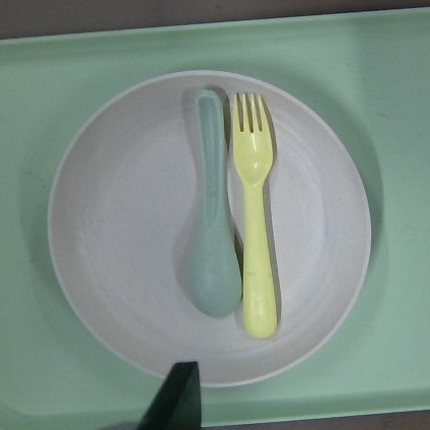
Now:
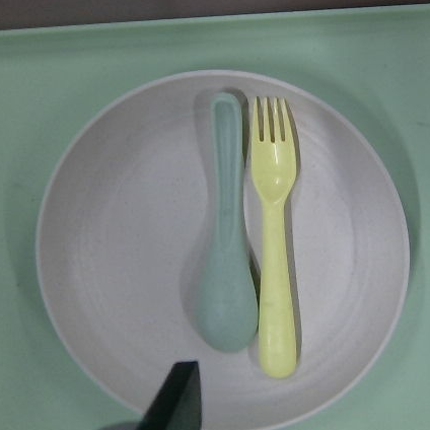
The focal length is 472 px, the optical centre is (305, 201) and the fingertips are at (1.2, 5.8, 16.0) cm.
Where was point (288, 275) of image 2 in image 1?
[268, 248]
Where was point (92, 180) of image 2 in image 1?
[95, 167]
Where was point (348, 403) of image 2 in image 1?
[323, 359]
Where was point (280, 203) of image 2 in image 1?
[259, 185]
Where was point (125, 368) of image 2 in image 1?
[126, 331]
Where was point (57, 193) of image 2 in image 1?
[65, 178]
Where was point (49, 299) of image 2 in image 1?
[60, 271]
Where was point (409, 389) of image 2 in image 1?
[376, 348]
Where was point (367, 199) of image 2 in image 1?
[335, 180]
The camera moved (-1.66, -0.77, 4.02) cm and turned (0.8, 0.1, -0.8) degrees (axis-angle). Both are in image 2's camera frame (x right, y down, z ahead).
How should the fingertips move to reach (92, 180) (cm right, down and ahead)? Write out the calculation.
Match in image 1: (95, 167)
Lens distortion: small
Without the rotation = (95, 167) rotated by (-0.8, -0.1, 0.8) degrees = (95, 171)
Shift in y = 171 - 180 = -9 px, too small to triangulate
Depth ≈ 25.9 cm
Right of the camera = (x - centre x) · depth / focal length = (92 - 305) · 25.9 / 472 = -11.7 cm
Down from the camera = (y - centre y) · depth / focal length = (180 - 201) · 25.9 / 472 = -1.2 cm
From the fingertips = (right, down, depth) - fingertips = (-11.7, -1.2, 25.9) - (1.2, 5.8, 16.0) = (-12.9, -7.0, 9.9) cm
Between the fingers? no
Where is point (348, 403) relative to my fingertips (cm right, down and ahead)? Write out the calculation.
Match in image 1: (323, 359)
Lens distortion: small
Without the rotation = (323, 359) rotated by (-0.8, -0.1, 0.8) degrees = (320, 367)
Shift in y = 367 - 403 = -36 px
Pixels from centre = 367 - 201 = 166 px
Depth = (focal length · move down - pixels from centre · move ahead) / shift = (472 · (-0.77) - 166 · 4.02) / (-36) = (-363.44 - 667.32) / (-36) = -1030.76 / (-36) = 28.6 cm
Right of the camera = (x - centre x) · depth / focal length = (348 - 305) · 28.6 / 472 = 2.6 cm
Down from the camera = (y - centre y) · depth / focal length = (403 - 201) · 28.6 / 472 = 12.2 cm
From the fingertips = (right, down, depth) - fingertips = (2.6, 12.2, 28.6) - (1.2, 5.8, 16.0) = (1.4, 6.4, 12.6) cm
Between the fingers? no
